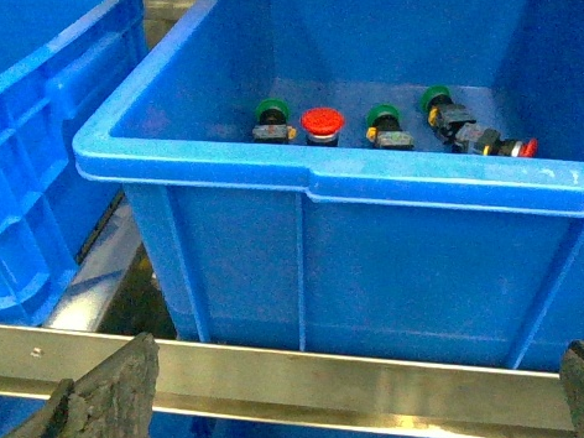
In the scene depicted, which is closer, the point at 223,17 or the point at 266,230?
the point at 266,230

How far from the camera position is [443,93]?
596mm

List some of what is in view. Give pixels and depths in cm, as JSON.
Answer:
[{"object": "red button", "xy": [322, 124], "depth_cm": 51.6}]

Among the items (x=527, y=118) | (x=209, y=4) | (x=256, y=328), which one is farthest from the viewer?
(x=527, y=118)

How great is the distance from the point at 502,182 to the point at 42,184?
0.293 metres

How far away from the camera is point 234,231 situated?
256mm

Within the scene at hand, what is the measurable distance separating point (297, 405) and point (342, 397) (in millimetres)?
32

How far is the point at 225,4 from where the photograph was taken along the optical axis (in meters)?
0.439

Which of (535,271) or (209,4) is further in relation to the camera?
(209,4)

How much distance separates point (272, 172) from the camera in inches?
8.53

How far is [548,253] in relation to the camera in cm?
23.6

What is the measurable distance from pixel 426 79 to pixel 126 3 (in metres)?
0.379

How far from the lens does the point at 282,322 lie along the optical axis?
30.3cm

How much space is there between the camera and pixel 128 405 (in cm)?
8.5

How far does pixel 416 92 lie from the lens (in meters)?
0.645

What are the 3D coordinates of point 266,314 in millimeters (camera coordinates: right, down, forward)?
(-15, 59, 301)

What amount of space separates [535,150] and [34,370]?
0.479 m

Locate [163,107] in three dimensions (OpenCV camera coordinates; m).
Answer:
(-0.077, -0.067, 0.304)
